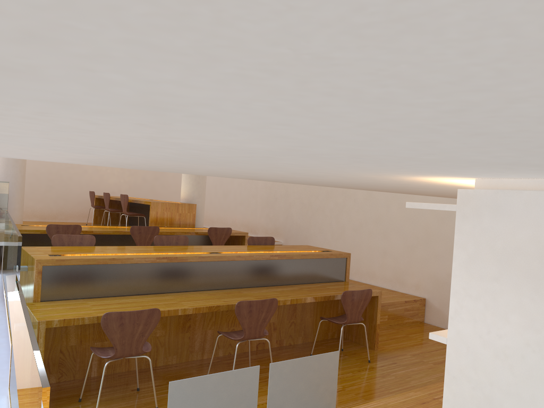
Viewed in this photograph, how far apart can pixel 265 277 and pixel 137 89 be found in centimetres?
431

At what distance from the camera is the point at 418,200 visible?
6.24 metres

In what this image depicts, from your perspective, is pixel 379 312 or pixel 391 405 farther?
pixel 379 312

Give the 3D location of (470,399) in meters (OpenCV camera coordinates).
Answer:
(0.46, 0.46, 1.10)

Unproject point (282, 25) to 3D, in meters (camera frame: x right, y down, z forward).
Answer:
(0.01, -0.08, 0.22)

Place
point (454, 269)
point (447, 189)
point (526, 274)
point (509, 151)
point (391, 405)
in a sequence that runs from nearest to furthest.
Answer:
point (509, 151), point (526, 274), point (454, 269), point (447, 189), point (391, 405)

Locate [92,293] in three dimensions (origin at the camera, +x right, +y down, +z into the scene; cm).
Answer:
(-139, 70, 366)

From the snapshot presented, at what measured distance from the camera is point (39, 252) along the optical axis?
3.74 meters

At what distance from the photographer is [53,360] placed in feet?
11.4

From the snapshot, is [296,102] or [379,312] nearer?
[296,102]

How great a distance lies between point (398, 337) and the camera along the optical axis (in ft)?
17.4

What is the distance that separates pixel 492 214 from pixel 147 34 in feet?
3.33

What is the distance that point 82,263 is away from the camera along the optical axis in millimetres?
3592

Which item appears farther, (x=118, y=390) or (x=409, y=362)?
(x=409, y=362)

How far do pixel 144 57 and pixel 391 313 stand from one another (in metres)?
5.79

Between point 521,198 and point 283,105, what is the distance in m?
0.82

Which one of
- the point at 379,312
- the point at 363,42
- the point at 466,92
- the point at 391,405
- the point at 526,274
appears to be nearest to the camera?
the point at 363,42

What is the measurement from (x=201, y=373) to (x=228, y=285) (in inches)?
32.7

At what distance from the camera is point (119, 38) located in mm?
254

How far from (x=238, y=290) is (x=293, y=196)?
429 centimetres

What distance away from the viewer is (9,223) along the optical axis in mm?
4838

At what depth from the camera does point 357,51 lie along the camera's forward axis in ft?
0.82

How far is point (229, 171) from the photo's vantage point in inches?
63.0
